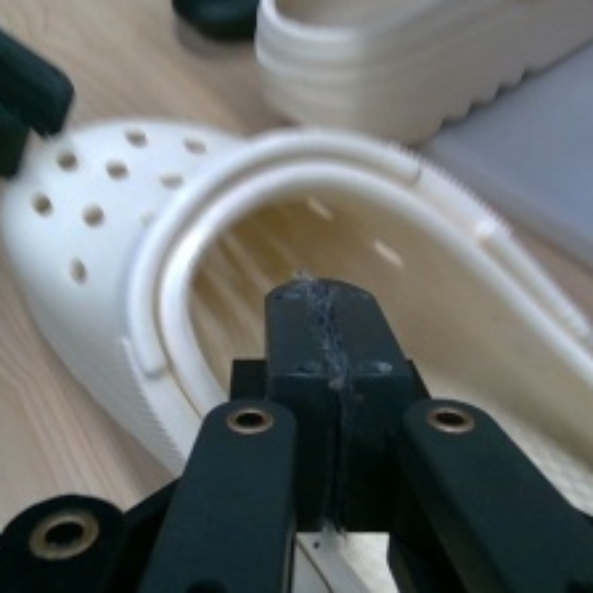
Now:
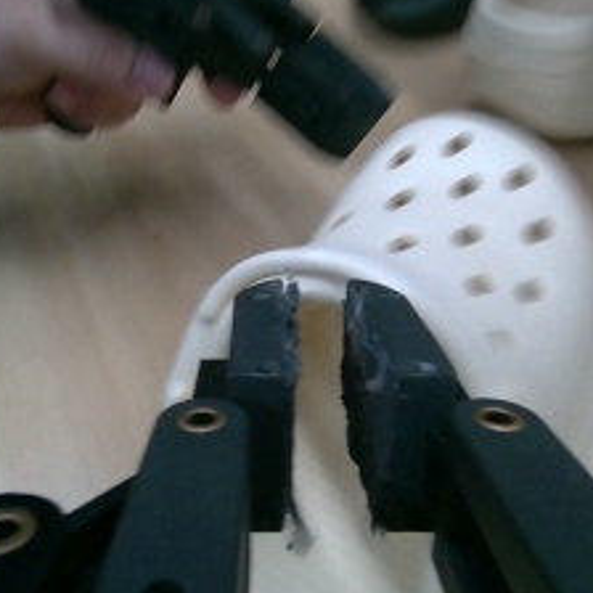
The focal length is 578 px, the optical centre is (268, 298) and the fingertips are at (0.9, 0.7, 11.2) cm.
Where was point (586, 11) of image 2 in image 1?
[358, 18]
